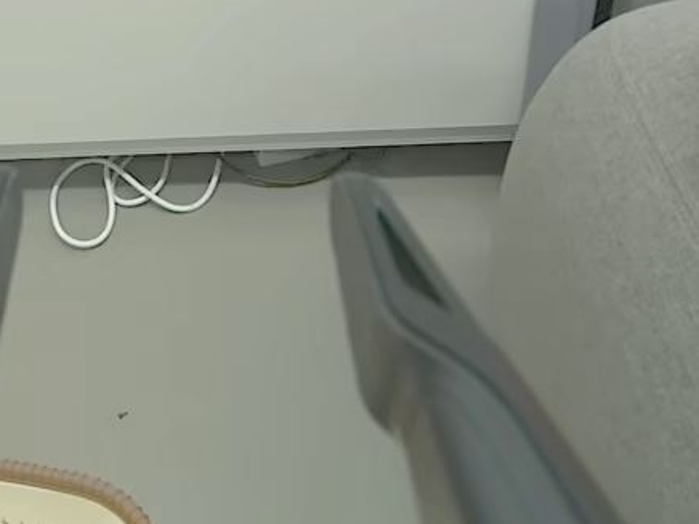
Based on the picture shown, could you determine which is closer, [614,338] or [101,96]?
[614,338]

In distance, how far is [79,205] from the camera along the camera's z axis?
2.846 feet

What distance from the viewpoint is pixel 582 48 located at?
1.631ft

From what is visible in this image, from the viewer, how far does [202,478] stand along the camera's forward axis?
2.085ft

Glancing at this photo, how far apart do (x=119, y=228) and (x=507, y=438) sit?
2.659 feet

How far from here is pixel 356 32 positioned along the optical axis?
0.758 m

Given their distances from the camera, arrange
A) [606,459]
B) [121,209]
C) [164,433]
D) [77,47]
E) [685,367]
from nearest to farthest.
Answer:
[685,367], [606,459], [164,433], [77,47], [121,209]

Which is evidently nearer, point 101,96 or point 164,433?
point 164,433

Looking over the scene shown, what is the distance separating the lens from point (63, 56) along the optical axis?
75.1cm

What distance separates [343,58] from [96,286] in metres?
0.340

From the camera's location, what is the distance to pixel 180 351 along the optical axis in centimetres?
72.3

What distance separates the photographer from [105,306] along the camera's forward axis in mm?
761

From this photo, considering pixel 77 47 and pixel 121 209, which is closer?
pixel 77 47

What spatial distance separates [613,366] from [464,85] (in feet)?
1.644

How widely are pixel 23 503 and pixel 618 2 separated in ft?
2.157

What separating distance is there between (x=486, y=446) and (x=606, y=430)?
0.299m

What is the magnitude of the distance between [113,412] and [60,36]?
0.372 m

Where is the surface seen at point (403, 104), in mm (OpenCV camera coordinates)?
(54, -162, 820)

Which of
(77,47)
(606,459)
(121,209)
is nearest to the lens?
(606,459)

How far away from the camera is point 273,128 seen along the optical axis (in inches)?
32.78

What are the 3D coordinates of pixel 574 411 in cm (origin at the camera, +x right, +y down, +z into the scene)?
(9.8, 6.5, 39.0)

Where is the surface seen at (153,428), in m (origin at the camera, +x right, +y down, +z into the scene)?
(-0.166, 0.141, 0.665)

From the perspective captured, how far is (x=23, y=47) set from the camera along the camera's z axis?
739 millimetres
